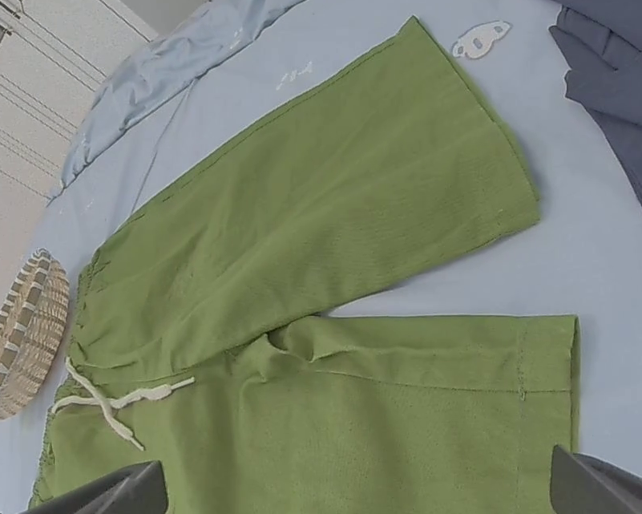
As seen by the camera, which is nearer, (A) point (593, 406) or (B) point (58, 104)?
(A) point (593, 406)

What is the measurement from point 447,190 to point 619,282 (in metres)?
0.095

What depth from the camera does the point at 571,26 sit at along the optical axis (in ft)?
0.750

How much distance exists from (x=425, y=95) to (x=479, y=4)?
116 millimetres

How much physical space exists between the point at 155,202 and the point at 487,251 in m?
0.416

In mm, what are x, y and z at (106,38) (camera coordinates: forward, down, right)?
(1282, -765, -766)

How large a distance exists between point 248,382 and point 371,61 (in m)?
0.292

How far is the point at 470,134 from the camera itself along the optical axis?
0.218 meters

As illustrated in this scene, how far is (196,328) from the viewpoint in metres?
0.272

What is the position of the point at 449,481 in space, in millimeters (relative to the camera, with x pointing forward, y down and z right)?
(157, 95, 53)

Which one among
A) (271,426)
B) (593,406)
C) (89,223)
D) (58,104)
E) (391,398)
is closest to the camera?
(593,406)

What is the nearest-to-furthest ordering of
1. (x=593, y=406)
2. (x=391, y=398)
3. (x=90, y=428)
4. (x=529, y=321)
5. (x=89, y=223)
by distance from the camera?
(x=593, y=406) → (x=529, y=321) → (x=391, y=398) → (x=90, y=428) → (x=89, y=223)

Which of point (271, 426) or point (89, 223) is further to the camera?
point (89, 223)

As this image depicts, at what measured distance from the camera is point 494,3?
0.293 metres

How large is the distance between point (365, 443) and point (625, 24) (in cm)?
28.7

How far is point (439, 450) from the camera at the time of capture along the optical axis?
167mm

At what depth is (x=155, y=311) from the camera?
1.129ft

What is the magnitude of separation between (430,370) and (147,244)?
1.200 ft

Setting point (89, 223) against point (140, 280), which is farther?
point (89, 223)

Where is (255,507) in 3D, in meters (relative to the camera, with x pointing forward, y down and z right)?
(0.208, 0.138, -0.038)

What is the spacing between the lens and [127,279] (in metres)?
0.412

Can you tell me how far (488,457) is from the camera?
152 millimetres

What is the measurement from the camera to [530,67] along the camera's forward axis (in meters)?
0.241
